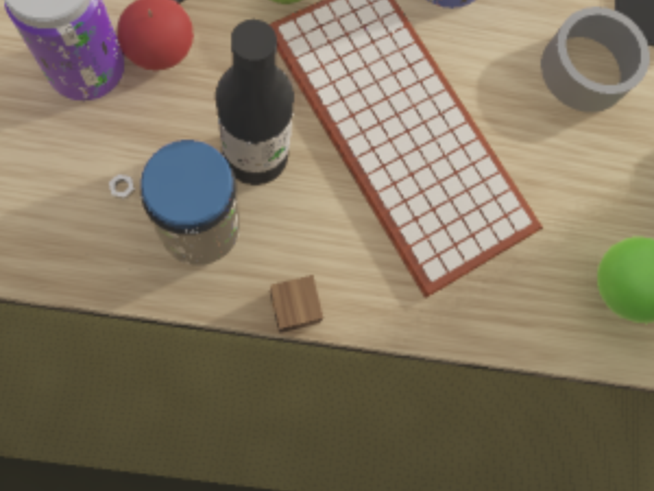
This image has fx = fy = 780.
How far does pixel 70,441 lie from the point of view of this shot (inches)?
Answer: ~52 in.
In this image, is pixel 68,88 over 50 in away from the camera? Reply YES or NO.
Answer: NO.
What distance is pixel 360,190 from the camera at (inches)?
Answer: ~29 in.
Answer this for the image: pixel 478,391 closer to the camera than pixel 376,121? Reply YES or NO.
Answer: NO.
Pixel 515,289 is how far from pixel 376,121 (inches)?
Answer: ~8 in.
Now find how far pixel 68,88 is from pixel 478,391. I need it in inches.
Answer: ~37 in.
